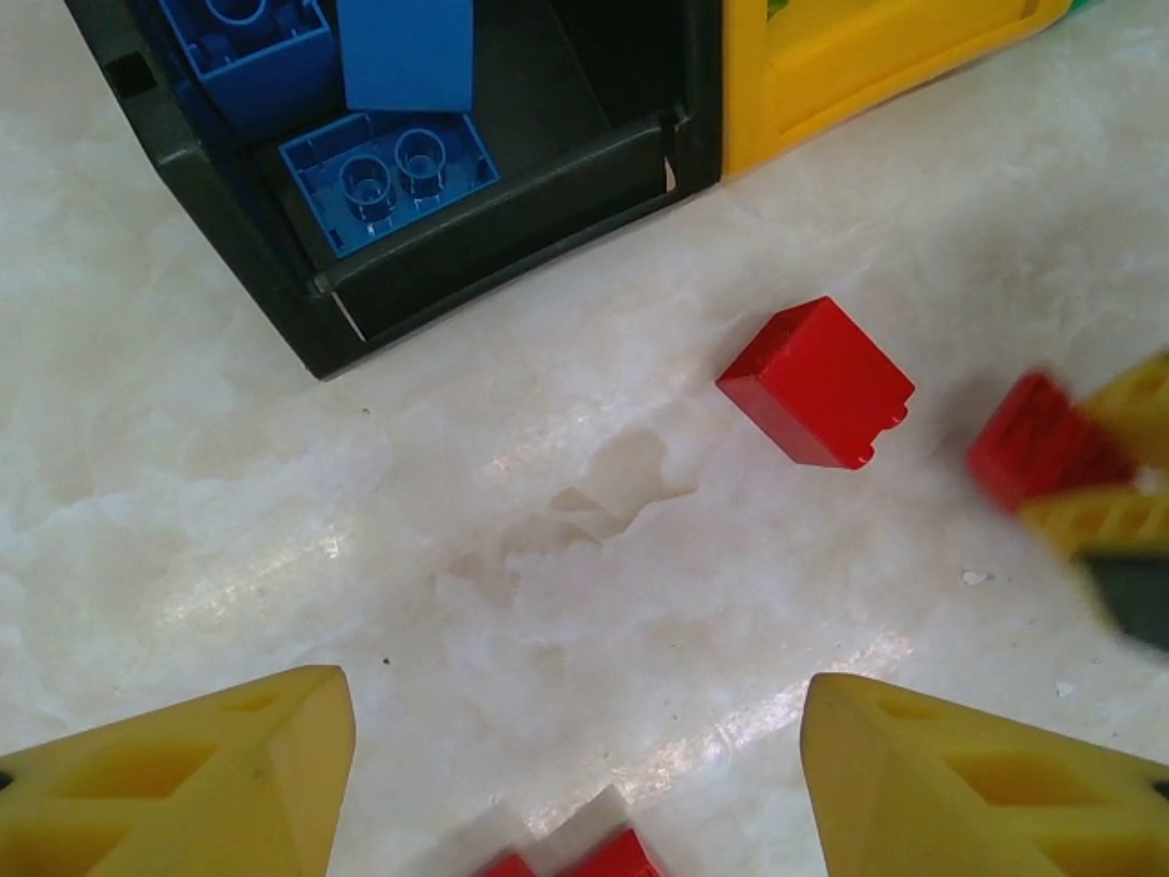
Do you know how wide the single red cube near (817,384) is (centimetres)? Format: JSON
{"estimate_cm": 4.7}
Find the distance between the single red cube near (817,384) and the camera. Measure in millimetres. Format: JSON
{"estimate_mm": 200}
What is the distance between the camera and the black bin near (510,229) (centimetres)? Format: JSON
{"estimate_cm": 17.8}
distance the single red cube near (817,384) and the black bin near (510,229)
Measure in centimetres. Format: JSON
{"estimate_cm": 9.4}
